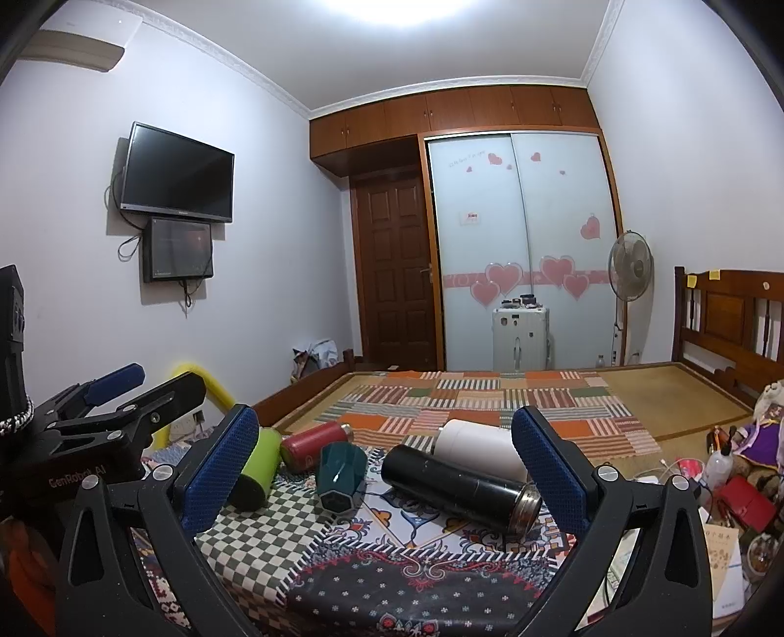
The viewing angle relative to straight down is 85 deg.
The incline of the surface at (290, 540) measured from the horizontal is 0 deg.
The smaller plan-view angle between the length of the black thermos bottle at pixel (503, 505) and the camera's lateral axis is 42 deg.
